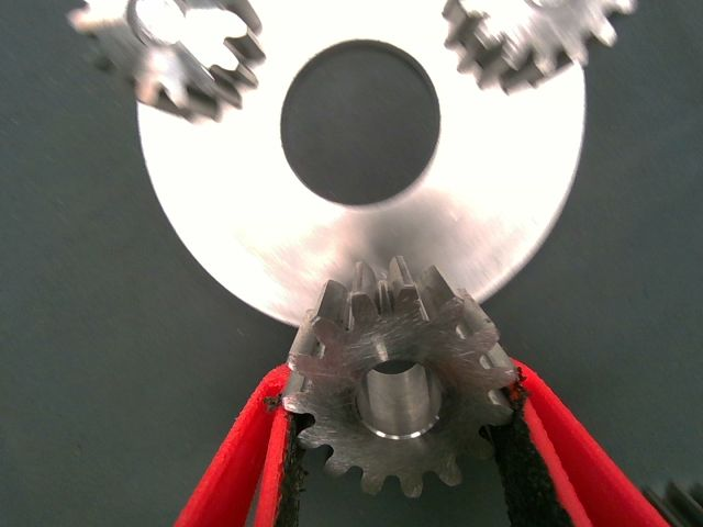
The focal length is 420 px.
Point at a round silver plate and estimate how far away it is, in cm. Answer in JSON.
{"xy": [484, 203], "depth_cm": 13.7}
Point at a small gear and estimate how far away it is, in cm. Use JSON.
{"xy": [403, 334], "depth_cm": 7.1}
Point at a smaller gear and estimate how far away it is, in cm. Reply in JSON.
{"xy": [519, 41], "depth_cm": 10.2}
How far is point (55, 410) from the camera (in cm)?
16.1
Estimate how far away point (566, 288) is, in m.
0.150
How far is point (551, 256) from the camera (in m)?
0.147
